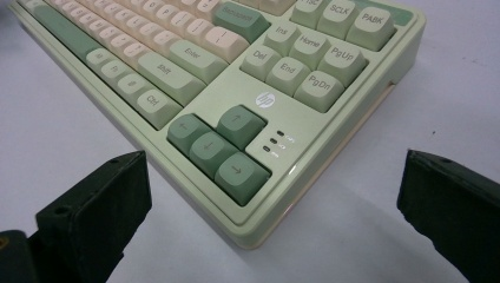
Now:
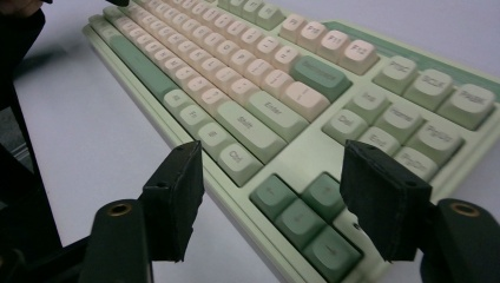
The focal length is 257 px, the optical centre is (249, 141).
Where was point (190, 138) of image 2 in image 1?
[111, 92]
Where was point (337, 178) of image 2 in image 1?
[251, 108]
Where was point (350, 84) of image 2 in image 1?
[269, 25]
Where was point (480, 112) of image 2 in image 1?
[379, 30]
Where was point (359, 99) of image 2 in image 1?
[272, 34]
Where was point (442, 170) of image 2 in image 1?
[347, 88]
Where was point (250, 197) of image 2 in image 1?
[167, 137]
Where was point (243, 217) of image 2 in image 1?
[160, 156]
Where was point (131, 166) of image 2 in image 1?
[59, 133]
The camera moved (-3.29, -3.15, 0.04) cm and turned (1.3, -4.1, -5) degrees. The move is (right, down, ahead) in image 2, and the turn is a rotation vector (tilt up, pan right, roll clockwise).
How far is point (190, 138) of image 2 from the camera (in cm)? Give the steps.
Match in image 1: (111, 92)
Lens distortion: small
Without the rotation = (111, 92) rotated by (-1.3, 4.1, 5) degrees = (139, 89)
Disparity in x = 139 - 190 = -51 px
Pixels from centre = 139 - 249 = -110 px
Depth = (focal length * move right - pixels from centre * move ahead) / disparity = (257 * (-3.29) - (-110) * 0.04) / (-51) = (-845.53 - (-4.4)) / (-51) = -841.13 / (-51) = 16.5 cm
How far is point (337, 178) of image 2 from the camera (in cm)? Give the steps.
Match in image 1: (251, 108)
Lens distortion: small
Without the rotation = (251, 108) rotated by (-1.3, 4.1, 5) degrees = (272, 115)
Disparity in x = 272 - 337 = -65 px
Pixels from centre = 272 - 249 = 23 px
Depth = (focal length * move right - pixels from centre * move ahead) / disparity = (257 * (-3.29) - 23 * 0.04) / (-65) = (-845.53 - 0.92) / (-65) = -846.45 / (-65) = 13.0 cm
